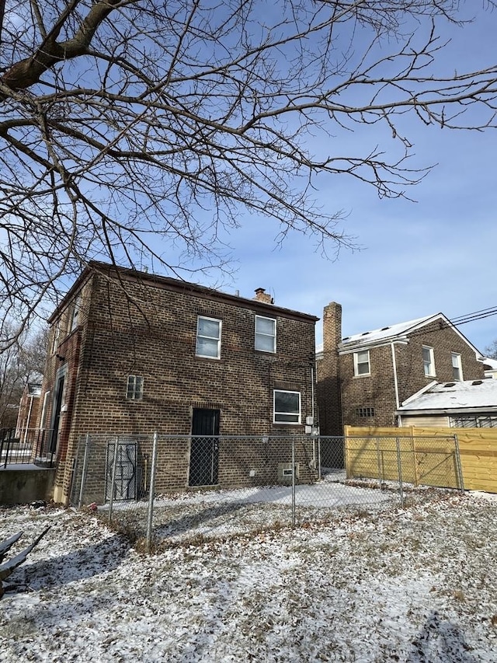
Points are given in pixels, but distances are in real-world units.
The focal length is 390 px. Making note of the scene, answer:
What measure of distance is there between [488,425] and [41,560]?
15962 millimetres

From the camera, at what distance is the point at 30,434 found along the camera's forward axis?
2114cm

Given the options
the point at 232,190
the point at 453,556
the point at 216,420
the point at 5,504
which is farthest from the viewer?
the point at 216,420

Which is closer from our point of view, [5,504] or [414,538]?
[414,538]

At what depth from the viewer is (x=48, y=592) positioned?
183 inches

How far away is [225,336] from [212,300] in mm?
1314

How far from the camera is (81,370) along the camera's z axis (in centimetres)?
1056

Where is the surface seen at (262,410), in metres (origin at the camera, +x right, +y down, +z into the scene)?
(0.48, 2.80, 13.66)

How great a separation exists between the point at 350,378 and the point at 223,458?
1052 centimetres

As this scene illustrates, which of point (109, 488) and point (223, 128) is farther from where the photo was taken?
point (109, 488)

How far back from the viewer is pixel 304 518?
8383 millimetres

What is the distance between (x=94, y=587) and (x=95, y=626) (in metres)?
1.06

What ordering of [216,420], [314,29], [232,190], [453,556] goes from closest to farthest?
1. [314,29]
2. [232,190]
3. [453,556]
4. [216,420]

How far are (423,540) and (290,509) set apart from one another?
10.3 feet

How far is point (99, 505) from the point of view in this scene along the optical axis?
972cm

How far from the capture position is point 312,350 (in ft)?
50.7

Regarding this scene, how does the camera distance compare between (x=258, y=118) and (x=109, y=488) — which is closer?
(x=258, y=118)

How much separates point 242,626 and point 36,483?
862 cm

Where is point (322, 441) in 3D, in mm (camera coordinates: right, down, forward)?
(3591, 5302, 18719)

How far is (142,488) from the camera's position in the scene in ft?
34.6

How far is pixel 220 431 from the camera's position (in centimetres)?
1265

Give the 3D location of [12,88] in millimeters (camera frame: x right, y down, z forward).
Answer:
(-2510, -2581, 4117)

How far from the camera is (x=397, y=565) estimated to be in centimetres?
570
